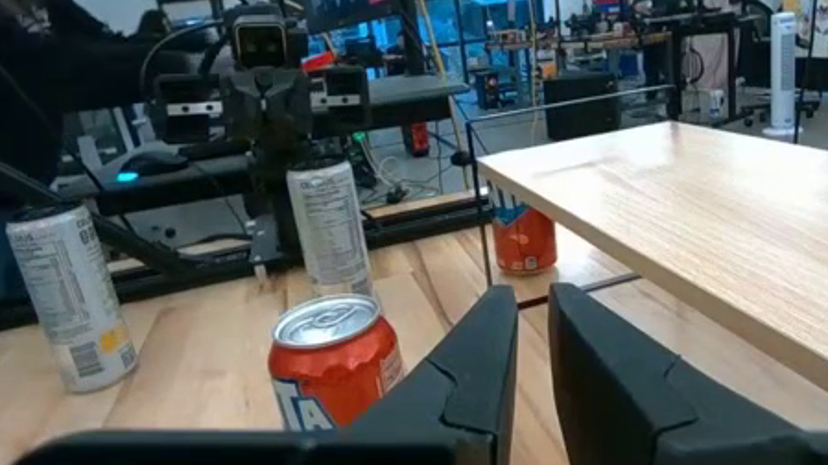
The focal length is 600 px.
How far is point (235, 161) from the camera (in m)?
1.162
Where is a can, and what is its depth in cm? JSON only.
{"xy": [52, 233], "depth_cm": 46.4}
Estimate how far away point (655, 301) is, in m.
0.540
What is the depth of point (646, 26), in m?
4.384
